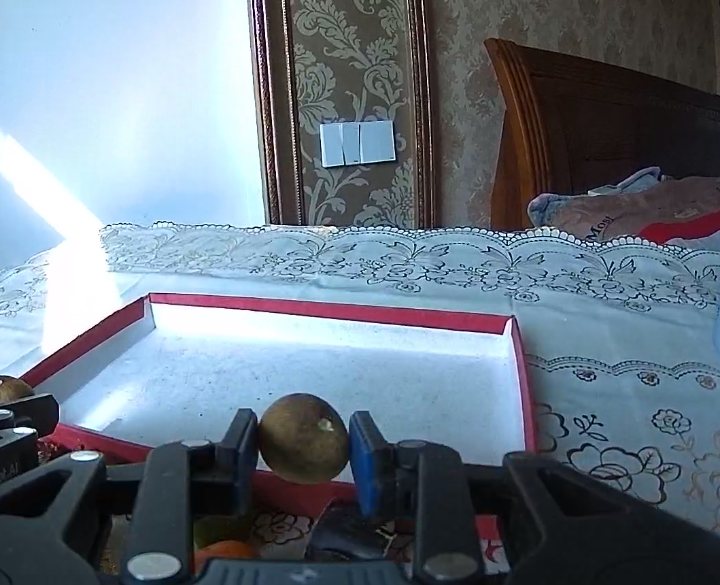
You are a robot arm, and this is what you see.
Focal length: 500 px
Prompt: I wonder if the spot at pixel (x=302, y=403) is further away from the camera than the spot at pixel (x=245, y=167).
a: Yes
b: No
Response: b

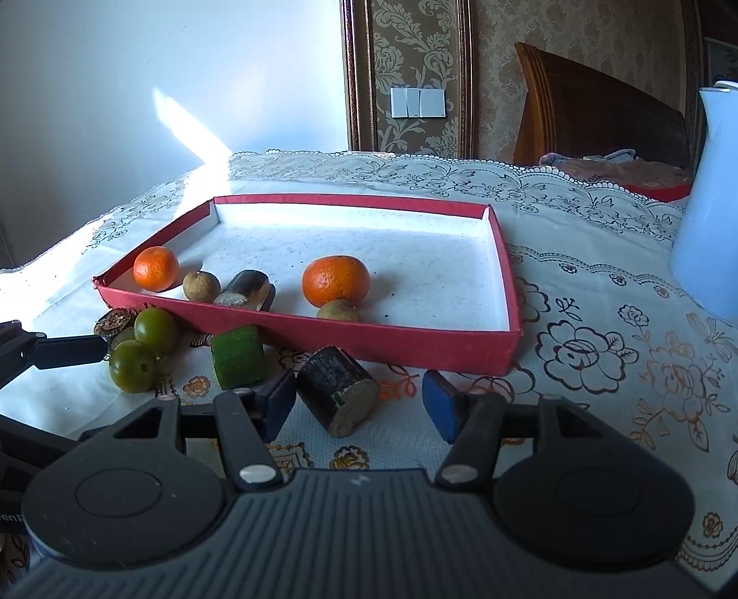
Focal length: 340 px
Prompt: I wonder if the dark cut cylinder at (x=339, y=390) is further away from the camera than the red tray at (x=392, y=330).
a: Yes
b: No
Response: b

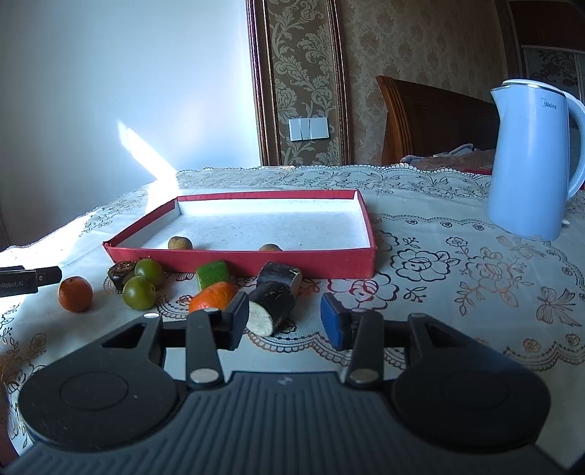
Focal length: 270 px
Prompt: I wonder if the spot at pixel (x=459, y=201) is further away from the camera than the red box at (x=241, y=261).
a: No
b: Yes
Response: b

